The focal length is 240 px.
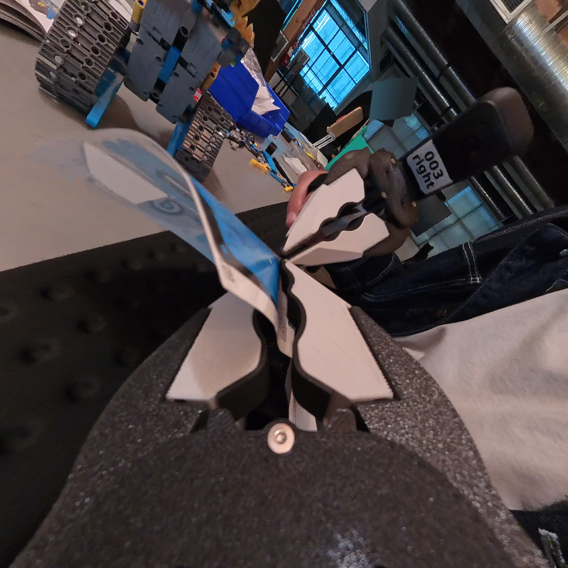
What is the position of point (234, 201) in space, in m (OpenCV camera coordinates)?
(-0.075, -0.126, 0.363)

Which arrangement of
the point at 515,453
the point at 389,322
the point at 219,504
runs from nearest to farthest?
the point at 219,504 < the point at 515,453 < the point at 389,322

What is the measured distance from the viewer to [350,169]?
191 millimetres

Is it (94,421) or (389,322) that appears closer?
(94,421)

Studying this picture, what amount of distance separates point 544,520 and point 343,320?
0.204 m

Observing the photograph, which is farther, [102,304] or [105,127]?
[105,127]

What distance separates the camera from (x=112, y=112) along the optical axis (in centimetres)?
26.8

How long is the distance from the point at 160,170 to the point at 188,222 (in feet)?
0.053

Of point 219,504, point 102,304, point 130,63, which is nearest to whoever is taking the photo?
point 219,504

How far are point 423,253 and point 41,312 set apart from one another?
5.134 meters

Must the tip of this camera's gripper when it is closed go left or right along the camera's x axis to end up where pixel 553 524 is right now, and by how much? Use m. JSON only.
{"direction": "right", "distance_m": 0.166}

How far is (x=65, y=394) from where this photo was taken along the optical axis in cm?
9.7

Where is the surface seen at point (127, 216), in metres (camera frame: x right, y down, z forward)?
(-0.134, -0.057, 0.203)

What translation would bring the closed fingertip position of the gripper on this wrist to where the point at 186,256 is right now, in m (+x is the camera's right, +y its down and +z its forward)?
(-0.079, -0.007, 0.040)

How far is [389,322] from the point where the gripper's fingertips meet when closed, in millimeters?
278

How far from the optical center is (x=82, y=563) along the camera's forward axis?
37 mm

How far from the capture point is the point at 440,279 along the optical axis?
0.331 meters

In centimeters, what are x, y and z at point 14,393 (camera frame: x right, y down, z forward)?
(-10.0, 4.1, 8.9)

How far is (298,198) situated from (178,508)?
0.694 ft

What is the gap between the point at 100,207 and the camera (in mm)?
189

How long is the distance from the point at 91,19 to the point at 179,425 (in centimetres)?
32.7

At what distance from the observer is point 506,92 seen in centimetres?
14.7

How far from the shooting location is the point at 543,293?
0.257 m

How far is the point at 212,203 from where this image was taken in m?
0.083

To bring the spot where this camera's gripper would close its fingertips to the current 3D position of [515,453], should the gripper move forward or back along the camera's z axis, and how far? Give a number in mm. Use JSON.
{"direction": "forward", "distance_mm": 34}

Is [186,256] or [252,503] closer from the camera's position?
[252,503]

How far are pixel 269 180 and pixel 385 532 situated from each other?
580mm
